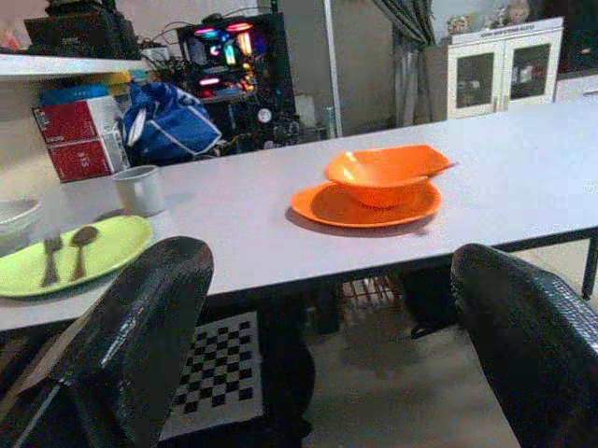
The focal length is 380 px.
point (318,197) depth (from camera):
60.7 centimeters
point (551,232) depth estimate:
41.9 centimeters
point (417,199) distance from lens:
54.0 centimeters
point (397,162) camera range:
61.3 centimeters
